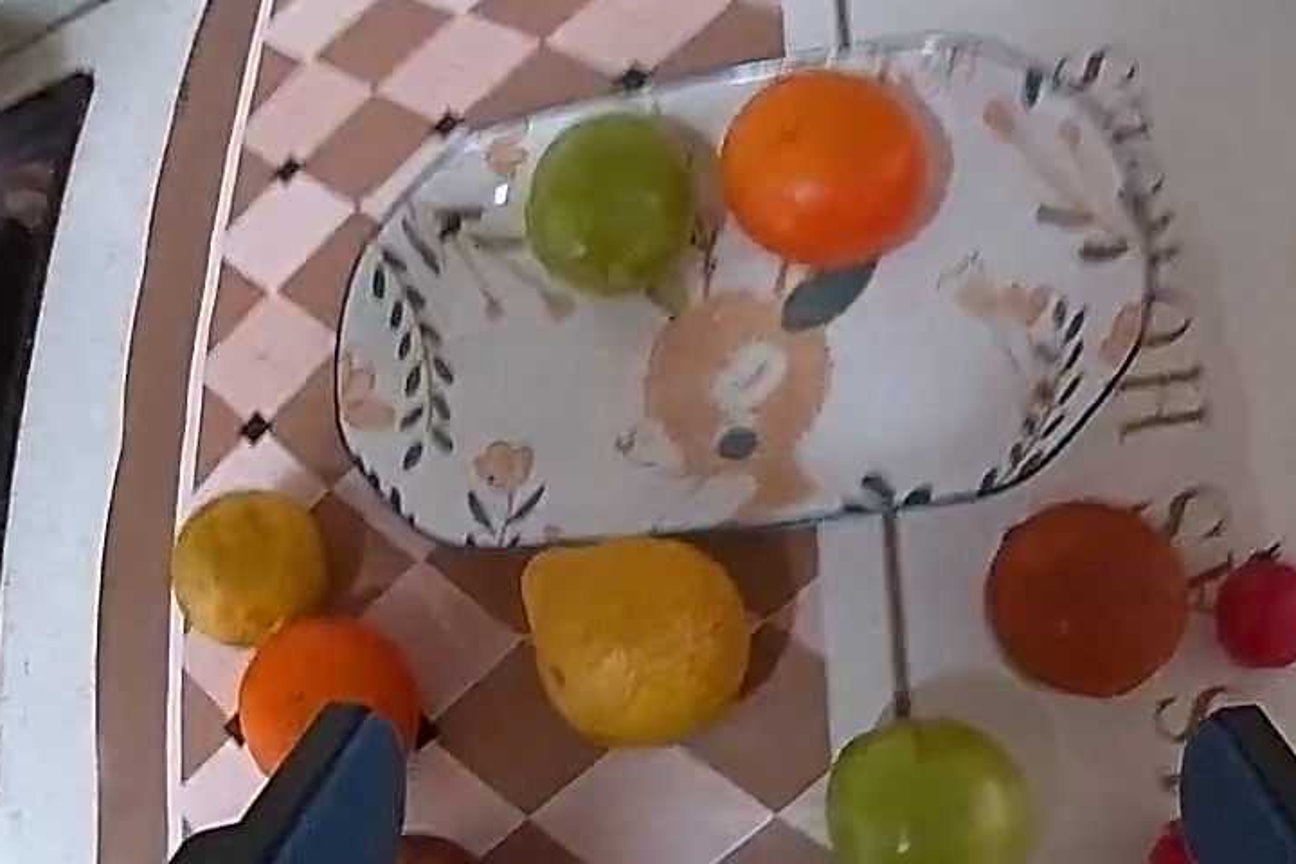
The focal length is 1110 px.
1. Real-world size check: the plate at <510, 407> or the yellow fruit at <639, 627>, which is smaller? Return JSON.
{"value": "yellow fruit"}
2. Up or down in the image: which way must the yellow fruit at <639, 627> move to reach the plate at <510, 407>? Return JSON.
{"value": "up"}
